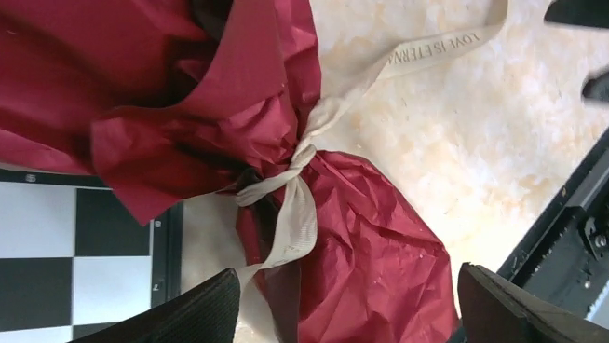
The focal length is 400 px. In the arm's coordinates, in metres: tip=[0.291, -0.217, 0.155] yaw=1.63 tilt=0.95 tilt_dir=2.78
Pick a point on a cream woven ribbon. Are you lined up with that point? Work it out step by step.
Cream woven ribbon: at (427, 51)
Spot straight below the gripper: (298, 259)
Gap right in the picture ≈ 0.148 m
Gap up in the picture ≈ 0.157 m
Picture right, in the arm's axes = (cos(yaw), sin(yaw)) = (cos(1.63), sin(1.63)) = (-0.059, 0.998)
Picture up, in the arm's axes = (-sin(yaw), cos(yaw)) = (-0.998, -0.059)
Move = gap right × picture right + gap up × picture up = 0.148 × (-0.059, 0.998) + 0.157 × (-0.998, -0.059) = (-0.165, 0.138) m
Goal = tip + move = (0.291, -0.217) + (-0.165, 0.138) = (0.126, -0.079) m
Distance to move = √((-0.165)² + 0.138²) = 0.215 m
Lined up (within 0.02 m)? 0.215 ≥ 0.02, so no
